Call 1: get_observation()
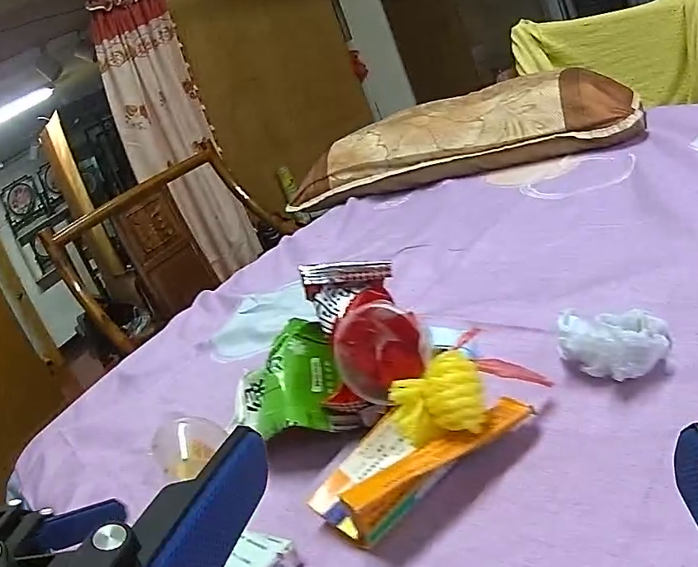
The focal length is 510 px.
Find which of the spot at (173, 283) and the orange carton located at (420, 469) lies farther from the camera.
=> spot at (173, 283)
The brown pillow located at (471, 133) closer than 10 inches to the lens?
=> No.
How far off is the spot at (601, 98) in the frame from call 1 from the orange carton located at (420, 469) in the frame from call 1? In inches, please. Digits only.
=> 24.8
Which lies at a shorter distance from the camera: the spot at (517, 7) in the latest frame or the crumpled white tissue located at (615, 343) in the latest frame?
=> crumpled white tissue located at (615, 343) in the latest frame
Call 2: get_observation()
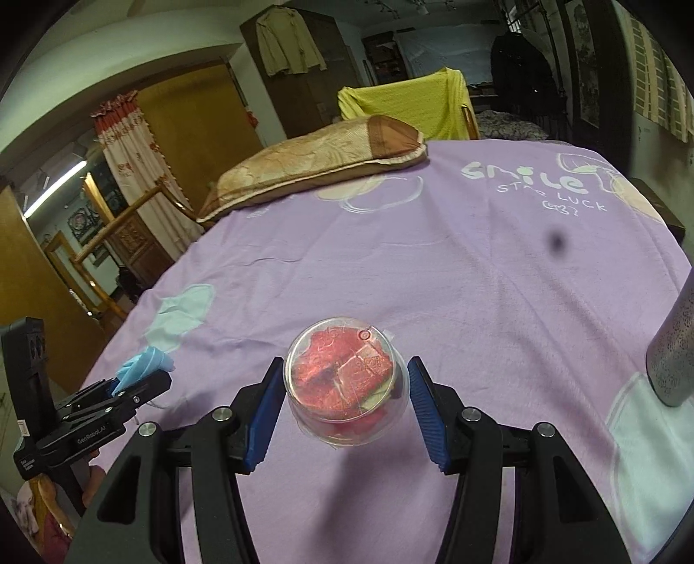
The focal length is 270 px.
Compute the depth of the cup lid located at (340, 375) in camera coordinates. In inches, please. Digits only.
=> 4.0
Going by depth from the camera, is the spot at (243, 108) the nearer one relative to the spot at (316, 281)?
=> No.
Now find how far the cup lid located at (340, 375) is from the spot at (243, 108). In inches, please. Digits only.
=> 110.4
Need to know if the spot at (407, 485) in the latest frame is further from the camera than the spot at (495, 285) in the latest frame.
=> No.
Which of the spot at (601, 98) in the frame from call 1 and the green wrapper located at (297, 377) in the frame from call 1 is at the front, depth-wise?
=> green wrapper located at (297, 377) in the frame from call 1
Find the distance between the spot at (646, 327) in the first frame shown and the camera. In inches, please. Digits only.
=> 9.3
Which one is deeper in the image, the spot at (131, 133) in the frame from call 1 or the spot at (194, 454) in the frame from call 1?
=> spot at (131, 133) in the frame from call 1
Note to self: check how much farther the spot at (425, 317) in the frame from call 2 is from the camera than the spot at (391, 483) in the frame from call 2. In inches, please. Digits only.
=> 3.4
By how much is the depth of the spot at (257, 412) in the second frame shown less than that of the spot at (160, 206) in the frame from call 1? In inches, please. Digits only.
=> 46.4
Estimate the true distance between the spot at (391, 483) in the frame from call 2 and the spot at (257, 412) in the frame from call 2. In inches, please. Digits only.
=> 4.5
